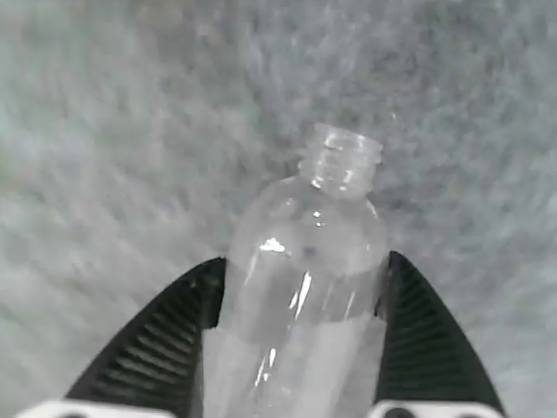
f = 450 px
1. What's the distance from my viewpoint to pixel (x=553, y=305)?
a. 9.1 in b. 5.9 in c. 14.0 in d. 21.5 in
b.
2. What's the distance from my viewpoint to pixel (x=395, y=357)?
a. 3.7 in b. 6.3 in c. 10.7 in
a.
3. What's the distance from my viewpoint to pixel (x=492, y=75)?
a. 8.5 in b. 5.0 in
b.
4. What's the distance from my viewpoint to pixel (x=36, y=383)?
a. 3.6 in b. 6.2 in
b.
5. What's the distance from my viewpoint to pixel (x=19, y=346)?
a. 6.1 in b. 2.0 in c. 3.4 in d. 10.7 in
a.
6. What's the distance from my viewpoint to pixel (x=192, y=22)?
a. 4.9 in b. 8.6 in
a.
